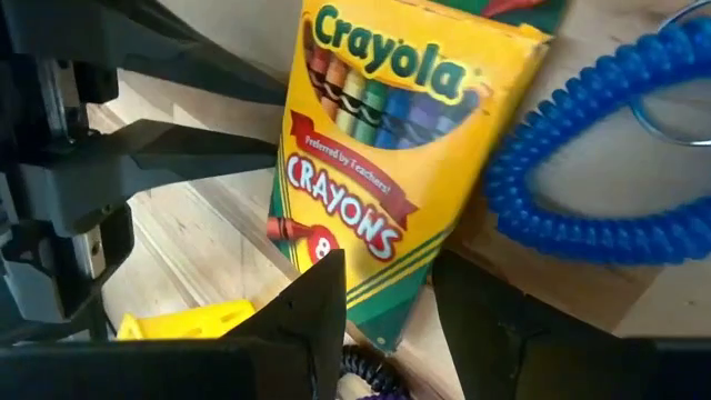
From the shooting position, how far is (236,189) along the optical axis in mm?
184

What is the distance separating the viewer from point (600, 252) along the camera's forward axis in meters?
0.075

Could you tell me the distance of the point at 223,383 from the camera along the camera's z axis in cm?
3.6

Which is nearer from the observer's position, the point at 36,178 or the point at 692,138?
the point at 692,138

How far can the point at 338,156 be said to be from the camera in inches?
4.27

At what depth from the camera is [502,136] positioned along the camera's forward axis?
0.283ft

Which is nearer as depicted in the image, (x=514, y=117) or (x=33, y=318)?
(x=514, y=117)

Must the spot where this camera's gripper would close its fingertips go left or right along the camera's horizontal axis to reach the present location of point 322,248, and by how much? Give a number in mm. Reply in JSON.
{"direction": "left", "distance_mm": 24}

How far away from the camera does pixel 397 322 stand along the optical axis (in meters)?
0.111

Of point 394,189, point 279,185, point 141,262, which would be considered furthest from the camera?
point 141,262

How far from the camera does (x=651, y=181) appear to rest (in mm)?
72

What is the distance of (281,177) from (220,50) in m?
0.047

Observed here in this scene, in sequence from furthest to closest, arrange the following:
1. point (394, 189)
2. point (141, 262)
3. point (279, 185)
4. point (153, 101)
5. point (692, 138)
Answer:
point (141, 262) > point (153, 101) > point (279, 185) > point (394, 189) > point (692, 138)

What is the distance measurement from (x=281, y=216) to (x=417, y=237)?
0.059 metres

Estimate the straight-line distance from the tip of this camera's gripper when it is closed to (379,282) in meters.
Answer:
0.008

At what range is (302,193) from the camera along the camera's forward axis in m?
0.123

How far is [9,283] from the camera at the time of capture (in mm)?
132

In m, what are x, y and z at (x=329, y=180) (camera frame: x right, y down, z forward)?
(-0.010, -0.006, 0.113)

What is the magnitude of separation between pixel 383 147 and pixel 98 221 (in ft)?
0.370

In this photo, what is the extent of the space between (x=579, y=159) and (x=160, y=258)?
0.971ft

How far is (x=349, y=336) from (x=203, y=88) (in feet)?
0.347

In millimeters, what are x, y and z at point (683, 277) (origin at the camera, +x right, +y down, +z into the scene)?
(65, 16, 72)

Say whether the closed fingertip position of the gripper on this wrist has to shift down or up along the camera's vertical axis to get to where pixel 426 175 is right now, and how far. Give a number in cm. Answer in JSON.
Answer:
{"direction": "up", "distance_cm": 2.5}

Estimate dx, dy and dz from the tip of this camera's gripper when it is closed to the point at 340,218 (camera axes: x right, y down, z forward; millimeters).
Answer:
(-17, -13, 4)

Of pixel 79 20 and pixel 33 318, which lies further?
pixel 33 318

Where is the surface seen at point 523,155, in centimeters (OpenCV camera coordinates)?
(3.6, -1.0, 8.1)

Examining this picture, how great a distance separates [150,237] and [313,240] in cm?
22.5
